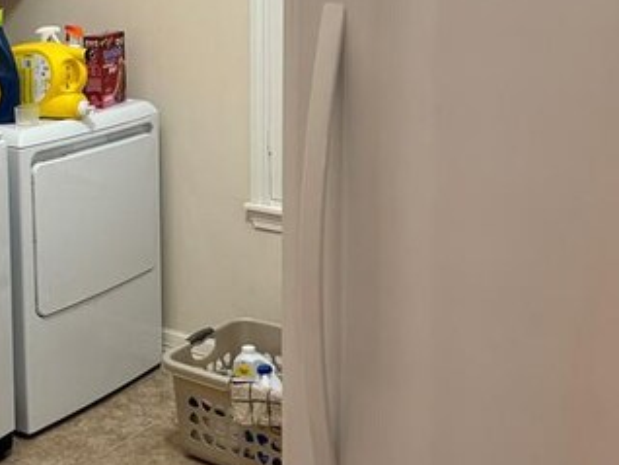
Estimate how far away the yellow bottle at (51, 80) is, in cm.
313.1
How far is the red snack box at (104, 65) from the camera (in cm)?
331.6
